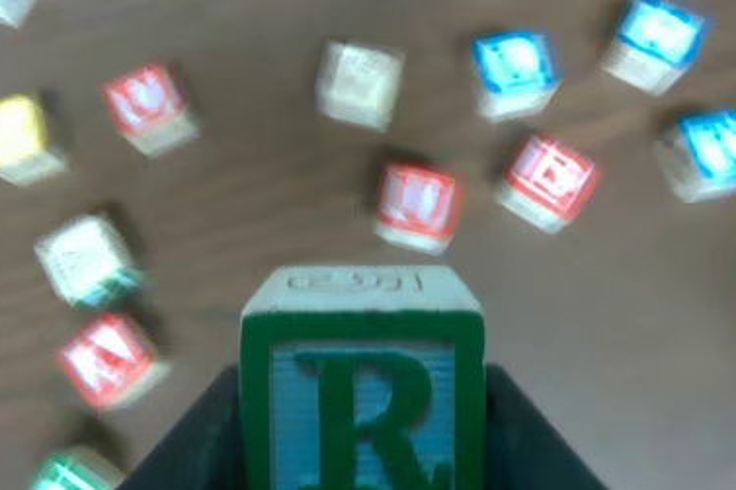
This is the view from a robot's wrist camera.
**Cropping slivers off the image's lower edge, which object is lost sooner, the blue cube @ 516,69 or the football-picture cube @ 416,215?**
the football-picture cube

**If every pixel's x is replaced by the image width minus x, which side of the blue cube @ 516,69 does the red-lettered block @ 114,364 land on, right or left?**
right

**If the image were spun a whole turn in its own plane, would the red-lettered block @ 114,364 lie to the left or right of the football-picture cube @ 416,215?**
left

